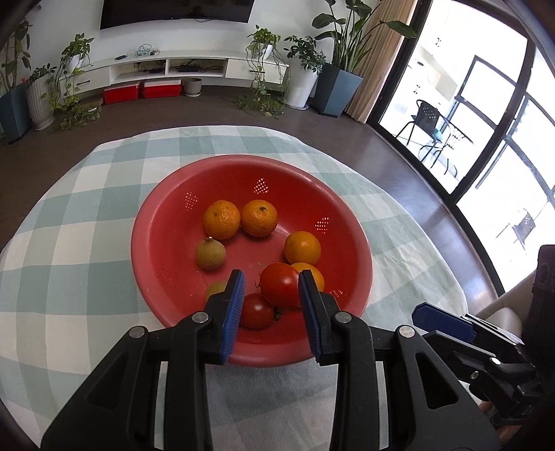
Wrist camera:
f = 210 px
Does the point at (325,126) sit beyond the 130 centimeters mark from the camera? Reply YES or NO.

YES.

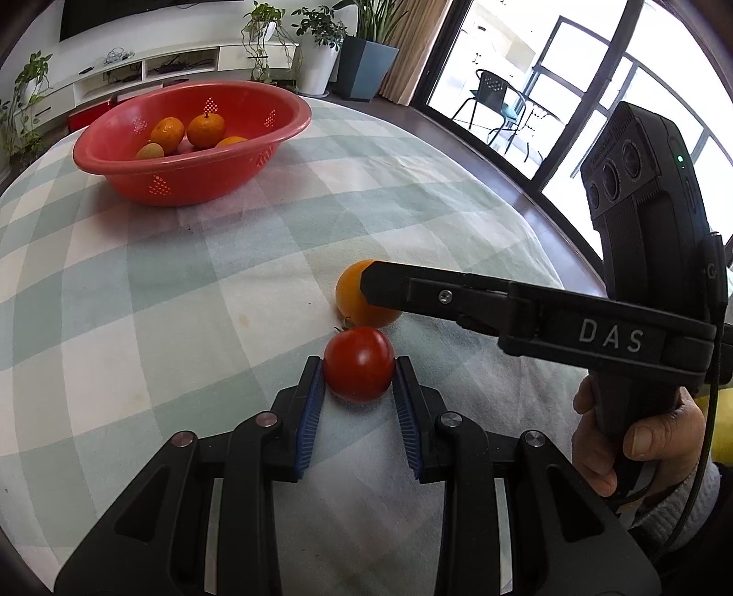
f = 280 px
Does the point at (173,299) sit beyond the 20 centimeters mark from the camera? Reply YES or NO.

NO.

